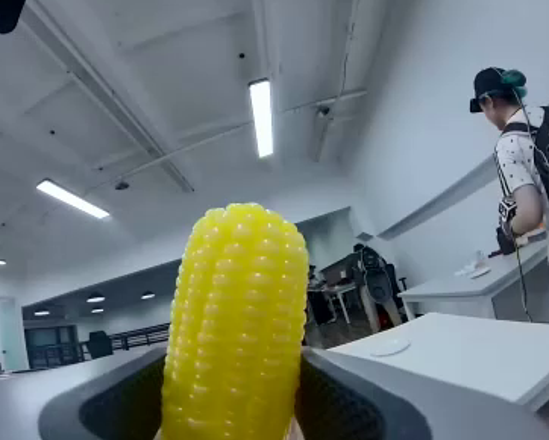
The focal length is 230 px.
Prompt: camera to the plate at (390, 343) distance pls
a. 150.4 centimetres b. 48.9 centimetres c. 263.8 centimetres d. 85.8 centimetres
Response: d

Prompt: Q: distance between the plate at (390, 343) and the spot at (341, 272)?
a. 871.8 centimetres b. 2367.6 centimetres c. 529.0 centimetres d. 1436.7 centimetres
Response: c

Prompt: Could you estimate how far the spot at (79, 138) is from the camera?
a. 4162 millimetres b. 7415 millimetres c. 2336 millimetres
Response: c

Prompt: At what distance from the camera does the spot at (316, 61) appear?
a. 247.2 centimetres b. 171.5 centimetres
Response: a

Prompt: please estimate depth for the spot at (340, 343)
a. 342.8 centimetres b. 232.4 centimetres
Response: a

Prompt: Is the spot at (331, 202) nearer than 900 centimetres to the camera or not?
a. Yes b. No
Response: a

